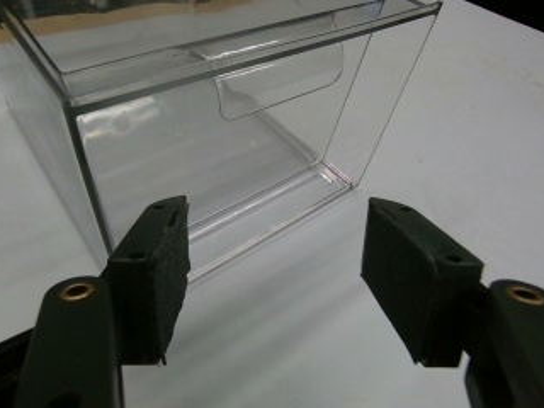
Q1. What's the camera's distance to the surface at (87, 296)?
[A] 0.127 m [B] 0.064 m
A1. [B]

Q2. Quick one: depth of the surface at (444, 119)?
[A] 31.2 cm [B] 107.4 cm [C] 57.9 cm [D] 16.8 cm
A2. [A]

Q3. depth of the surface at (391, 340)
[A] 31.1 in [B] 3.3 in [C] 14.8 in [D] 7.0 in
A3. [D]

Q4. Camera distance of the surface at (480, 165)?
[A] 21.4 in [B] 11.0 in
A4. [B]

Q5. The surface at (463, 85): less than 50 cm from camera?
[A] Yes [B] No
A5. [A]

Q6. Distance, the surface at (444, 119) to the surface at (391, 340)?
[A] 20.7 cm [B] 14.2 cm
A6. [A]

